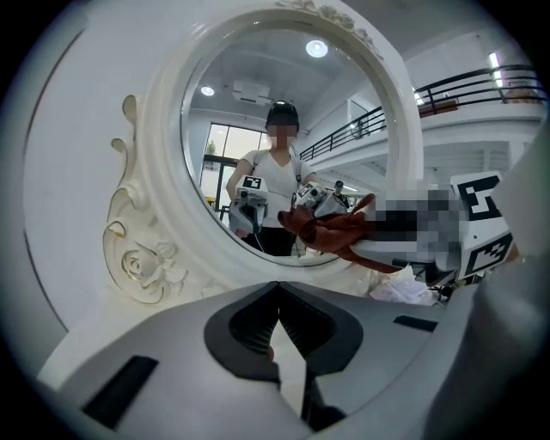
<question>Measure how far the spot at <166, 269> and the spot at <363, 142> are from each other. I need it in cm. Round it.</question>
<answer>About 361 centimetres</answer>
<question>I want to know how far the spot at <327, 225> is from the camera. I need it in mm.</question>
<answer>About 148 millimetres</answer>
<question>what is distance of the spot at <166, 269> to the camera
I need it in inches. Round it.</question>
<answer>About 5 inches</answer>
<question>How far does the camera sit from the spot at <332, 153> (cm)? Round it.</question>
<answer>About 365 centimetres</answer>
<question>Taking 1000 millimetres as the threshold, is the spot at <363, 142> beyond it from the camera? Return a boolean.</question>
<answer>True</answer>
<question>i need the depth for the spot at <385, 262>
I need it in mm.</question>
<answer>About 120 millimetres</answer>
